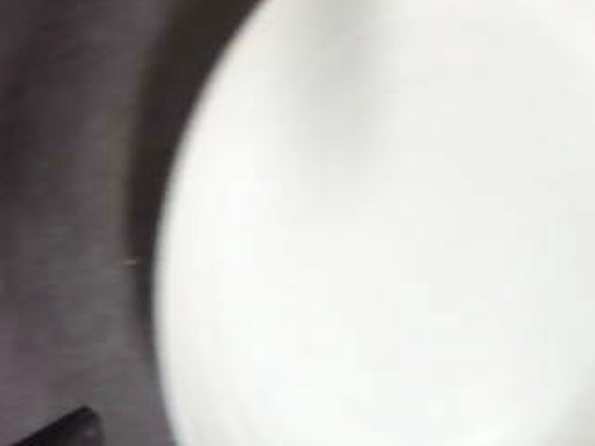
Looking at this photo, what's the depth of the white plate @ (445, 263) (millimetres)?
241 millimeters
What depth does the camera see point (544, 217) at (millimetres)?
256 millimeters
For this image, determine the depth of point (487, 116). [millimetres]
242 millimeters
